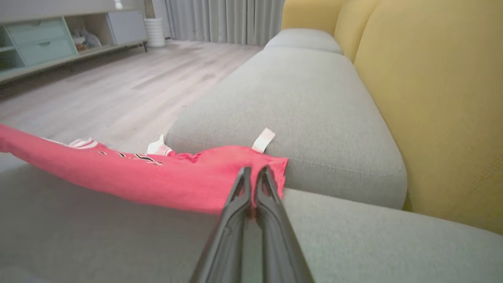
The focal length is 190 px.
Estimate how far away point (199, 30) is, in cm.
314.0
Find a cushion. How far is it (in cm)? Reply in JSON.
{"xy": [296, 41], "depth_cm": 137.3}
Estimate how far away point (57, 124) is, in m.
1.080
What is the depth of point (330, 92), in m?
0.581
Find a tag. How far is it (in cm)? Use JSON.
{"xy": [266, 136], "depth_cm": 40.8}
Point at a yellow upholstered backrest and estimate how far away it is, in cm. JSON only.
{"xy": [428, 61], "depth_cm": 44.4}
